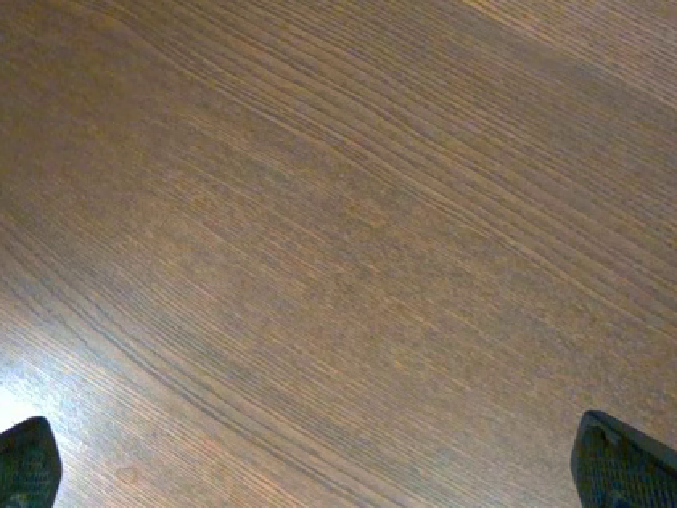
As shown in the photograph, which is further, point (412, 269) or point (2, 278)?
point (2, 278)

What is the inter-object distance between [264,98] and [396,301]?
137mm

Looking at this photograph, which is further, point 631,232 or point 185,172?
point 185,172

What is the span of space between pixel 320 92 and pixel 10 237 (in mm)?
207

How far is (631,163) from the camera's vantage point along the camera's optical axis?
0.909 ft

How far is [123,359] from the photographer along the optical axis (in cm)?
30.0

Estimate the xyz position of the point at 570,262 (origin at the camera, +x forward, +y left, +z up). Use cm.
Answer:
(27.8, -12.2, -0.5)

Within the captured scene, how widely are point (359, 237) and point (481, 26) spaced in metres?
0.13

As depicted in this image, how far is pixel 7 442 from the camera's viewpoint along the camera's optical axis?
0.08m

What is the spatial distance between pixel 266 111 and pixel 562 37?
16.5cm

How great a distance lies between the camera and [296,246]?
0.960ft

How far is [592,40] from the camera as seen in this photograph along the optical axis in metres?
0.28

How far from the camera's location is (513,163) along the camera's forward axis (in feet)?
0.93

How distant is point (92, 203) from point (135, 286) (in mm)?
57

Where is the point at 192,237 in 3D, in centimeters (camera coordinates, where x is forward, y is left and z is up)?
(29.9, 8.5, 1.0)

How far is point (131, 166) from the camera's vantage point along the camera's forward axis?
303mm

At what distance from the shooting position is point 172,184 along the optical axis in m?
0.30

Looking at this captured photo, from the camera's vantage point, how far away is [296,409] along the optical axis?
29.0cm

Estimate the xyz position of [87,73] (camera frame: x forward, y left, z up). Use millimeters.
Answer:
(308, 151, 109)

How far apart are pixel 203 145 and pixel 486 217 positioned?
0.16 metres

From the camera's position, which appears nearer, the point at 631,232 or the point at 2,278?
the point at 631,232
